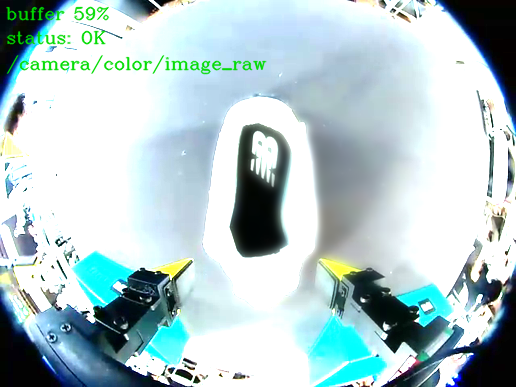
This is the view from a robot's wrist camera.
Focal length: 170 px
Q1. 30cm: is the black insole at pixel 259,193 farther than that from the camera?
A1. no

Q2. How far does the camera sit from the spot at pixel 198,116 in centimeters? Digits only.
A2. 22.0

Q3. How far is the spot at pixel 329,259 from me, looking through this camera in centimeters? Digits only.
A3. 25.2

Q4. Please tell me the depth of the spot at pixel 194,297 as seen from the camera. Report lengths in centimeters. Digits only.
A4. 32.5

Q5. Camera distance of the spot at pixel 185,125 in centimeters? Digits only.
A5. 22.6

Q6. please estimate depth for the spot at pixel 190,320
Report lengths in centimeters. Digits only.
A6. 36.5

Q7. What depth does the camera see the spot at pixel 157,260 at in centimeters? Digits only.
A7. 31.1

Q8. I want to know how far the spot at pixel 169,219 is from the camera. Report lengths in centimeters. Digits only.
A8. 27.5

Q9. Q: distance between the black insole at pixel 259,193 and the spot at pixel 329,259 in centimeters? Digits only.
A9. 16.8

